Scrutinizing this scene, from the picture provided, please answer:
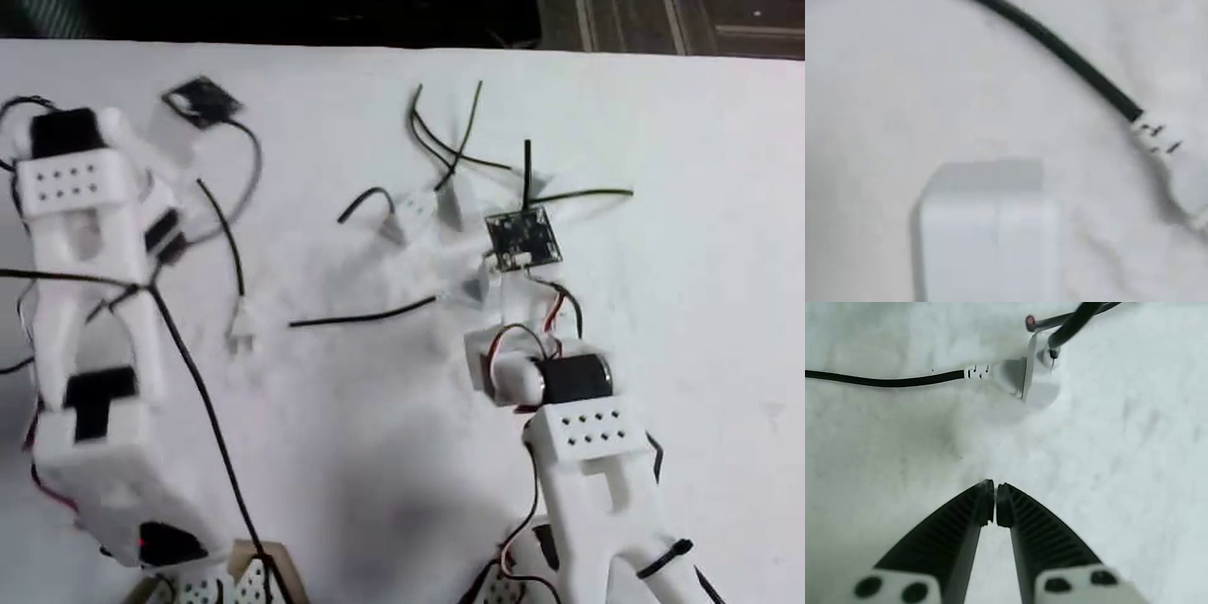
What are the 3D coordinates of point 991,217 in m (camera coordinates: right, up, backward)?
(-0.002, -0.010, -0.099)

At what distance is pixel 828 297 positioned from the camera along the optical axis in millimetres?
227

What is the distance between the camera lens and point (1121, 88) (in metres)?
0.202

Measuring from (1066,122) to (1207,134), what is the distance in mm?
44

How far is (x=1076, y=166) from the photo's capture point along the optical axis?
0.686 ft

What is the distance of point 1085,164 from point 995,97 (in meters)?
0.036

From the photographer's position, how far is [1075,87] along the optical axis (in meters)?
0.204

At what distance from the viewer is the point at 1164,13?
19.8 cm

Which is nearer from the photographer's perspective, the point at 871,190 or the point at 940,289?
the point at 940,289

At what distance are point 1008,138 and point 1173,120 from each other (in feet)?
0.170

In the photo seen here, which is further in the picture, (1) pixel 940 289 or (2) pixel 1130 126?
(2) pixel 1130 126

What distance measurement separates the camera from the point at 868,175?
215 mm

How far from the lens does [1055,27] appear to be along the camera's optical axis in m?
0.201

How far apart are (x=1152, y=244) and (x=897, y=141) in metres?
0.091

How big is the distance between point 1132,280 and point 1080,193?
36mm

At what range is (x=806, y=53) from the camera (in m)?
0.206

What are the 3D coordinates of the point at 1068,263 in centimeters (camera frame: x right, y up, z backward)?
(2.1, -3.8, -21.7)

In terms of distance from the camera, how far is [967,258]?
0.099 meters

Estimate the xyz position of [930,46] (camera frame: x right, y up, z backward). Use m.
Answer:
(-0.024, 0.032, -0.205)
